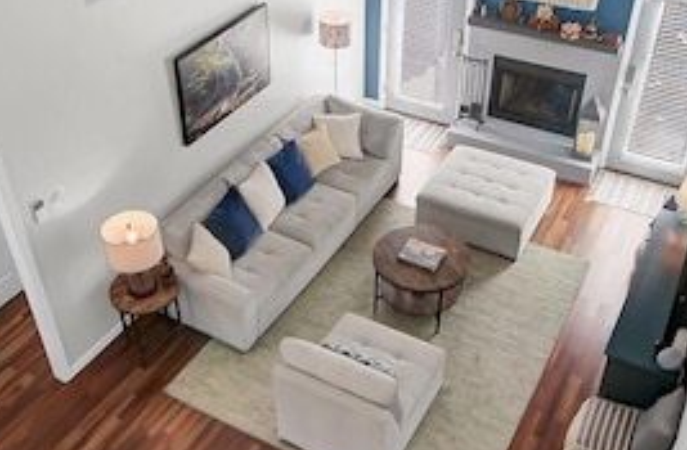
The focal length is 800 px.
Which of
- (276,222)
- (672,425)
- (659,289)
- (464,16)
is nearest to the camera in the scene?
(672,425)

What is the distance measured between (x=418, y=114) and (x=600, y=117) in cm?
205

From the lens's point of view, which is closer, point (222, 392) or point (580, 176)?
point (222, 392)

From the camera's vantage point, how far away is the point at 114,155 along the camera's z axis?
556 cm

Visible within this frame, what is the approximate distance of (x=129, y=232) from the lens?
5484 millimetres

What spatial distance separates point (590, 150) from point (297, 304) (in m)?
3.27

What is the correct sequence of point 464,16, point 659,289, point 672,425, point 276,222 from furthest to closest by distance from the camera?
point 464,16
point 276,222
point 659,289
point 672,425

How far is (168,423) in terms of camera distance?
220 inches

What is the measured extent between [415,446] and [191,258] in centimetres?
209

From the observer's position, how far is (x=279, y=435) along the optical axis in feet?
17.9

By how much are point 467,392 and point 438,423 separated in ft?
1.19

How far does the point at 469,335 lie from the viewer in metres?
6.26

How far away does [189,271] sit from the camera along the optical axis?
19.5ft

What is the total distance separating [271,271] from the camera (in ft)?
20.4

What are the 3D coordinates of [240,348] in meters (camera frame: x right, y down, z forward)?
(-0.78, 0.92, 6.05)

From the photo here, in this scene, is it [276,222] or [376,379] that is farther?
[276,222]

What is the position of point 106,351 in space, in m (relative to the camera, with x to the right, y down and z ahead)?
(-1.80, 0.95, 6.09)

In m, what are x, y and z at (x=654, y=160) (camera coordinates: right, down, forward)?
(3.03, -0.64, 7.83)

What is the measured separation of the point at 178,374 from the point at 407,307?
1.84 meters

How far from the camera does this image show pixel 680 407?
4.55m

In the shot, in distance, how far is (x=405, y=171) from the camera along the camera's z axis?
8.09 m

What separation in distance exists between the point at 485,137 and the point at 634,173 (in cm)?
151

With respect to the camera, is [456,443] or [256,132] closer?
[456,443]
